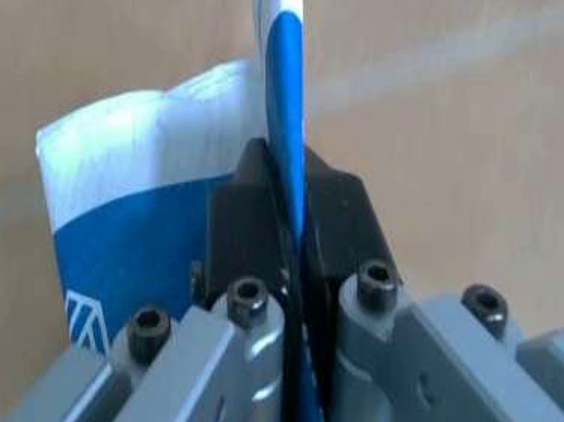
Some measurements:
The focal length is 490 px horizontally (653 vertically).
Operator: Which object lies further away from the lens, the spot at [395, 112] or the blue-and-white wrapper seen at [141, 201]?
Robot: the spot at [395, 112]
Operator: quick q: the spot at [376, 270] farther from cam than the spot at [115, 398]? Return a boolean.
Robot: true
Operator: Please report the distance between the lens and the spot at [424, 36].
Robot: 0.205 metres
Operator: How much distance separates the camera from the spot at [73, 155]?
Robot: 0.150 metres
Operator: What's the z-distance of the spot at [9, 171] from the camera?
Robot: 0.188 metres
